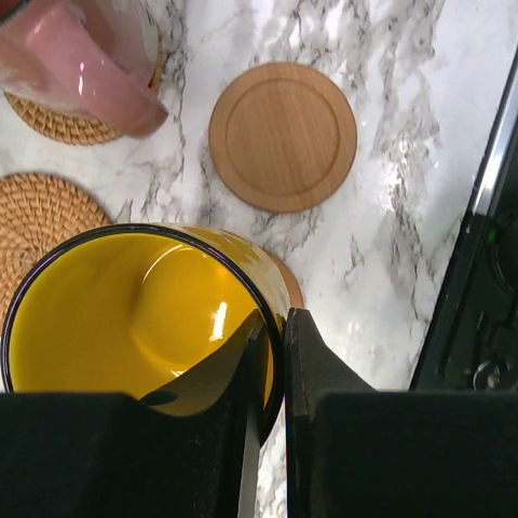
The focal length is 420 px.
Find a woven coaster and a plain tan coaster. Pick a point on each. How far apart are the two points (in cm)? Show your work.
Woven coaster: at (22, 215), depth ≈ 25.8 cm
Plain tan coaster: at (284, 126), depth ≈ 25.7 cm
Gap in the image plane ≈ 17.0 cm
Depth gap = 25.8 - 25.7 = 0.1 cm
Total distance = √(gap in the image plane² + depth gap²) = √(17.0² + 0.1²) = 17.0 cm
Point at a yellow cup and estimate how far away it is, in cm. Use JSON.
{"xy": [127, 304], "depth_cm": 17.8}
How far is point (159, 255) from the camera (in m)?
0.182
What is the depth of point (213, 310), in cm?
18.4
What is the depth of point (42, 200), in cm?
25.7
